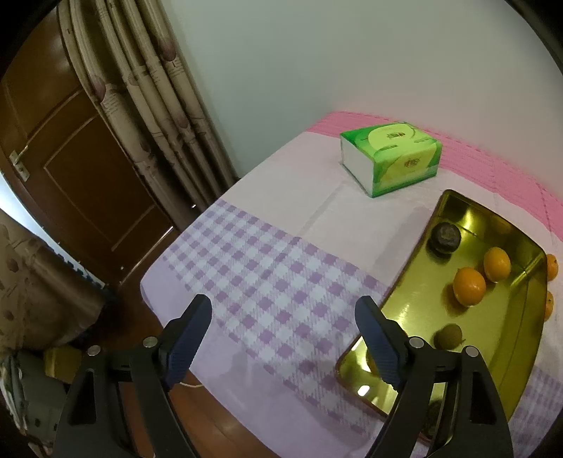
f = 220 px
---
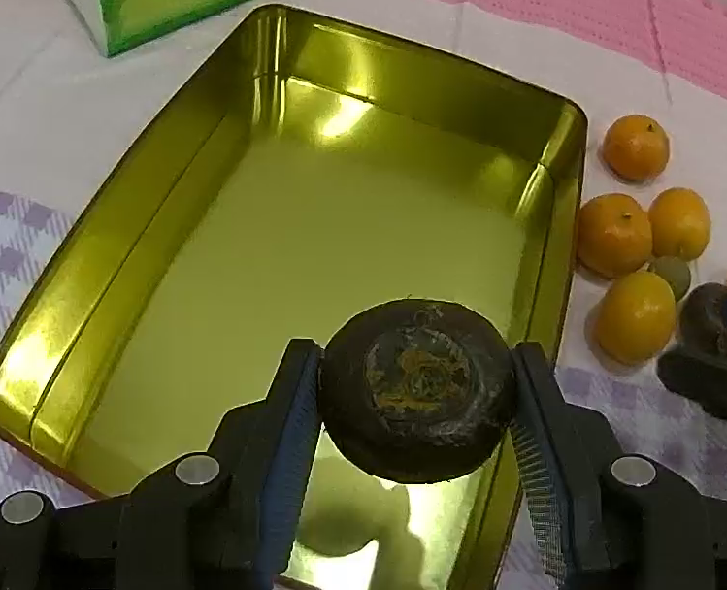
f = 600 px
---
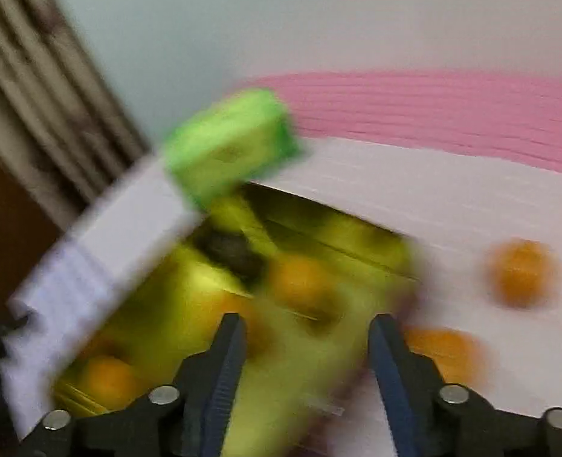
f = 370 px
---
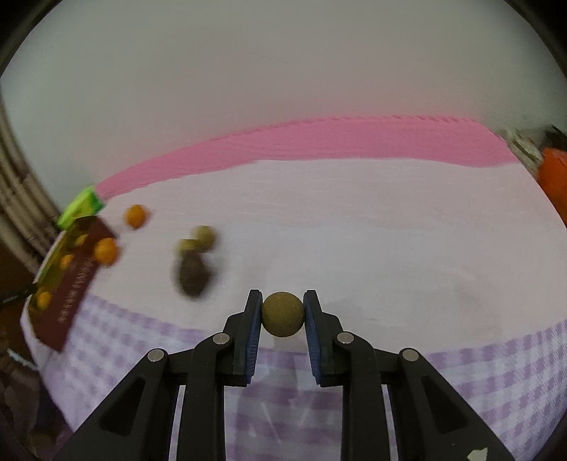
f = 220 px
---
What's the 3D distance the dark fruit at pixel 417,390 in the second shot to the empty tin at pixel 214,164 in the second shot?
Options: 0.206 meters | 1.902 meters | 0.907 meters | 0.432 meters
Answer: 0.206 meters
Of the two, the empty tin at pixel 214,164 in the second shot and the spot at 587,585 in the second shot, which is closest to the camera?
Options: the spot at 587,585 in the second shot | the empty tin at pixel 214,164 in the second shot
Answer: the spot at 587,585 in the second shot
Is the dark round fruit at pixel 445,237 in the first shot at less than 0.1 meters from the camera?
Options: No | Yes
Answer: No
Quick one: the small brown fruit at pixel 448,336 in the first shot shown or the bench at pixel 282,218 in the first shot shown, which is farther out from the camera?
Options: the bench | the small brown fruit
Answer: the bench
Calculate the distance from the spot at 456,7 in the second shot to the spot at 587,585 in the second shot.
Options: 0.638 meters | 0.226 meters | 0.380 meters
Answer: 0.380 meters
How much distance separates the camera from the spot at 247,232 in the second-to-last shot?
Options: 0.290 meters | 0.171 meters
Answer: 0.290 meters
